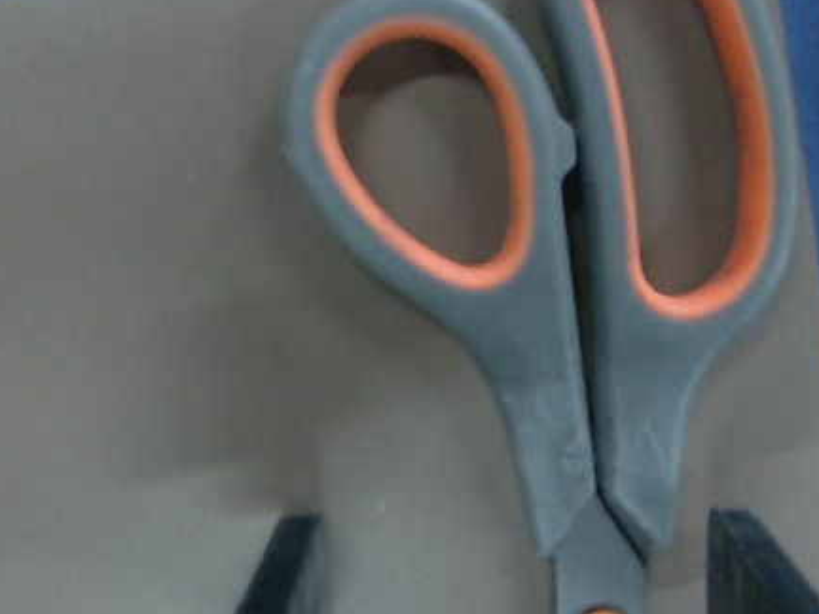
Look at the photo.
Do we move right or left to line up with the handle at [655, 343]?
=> right
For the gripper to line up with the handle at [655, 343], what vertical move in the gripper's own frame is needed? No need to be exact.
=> 4 centimeters up
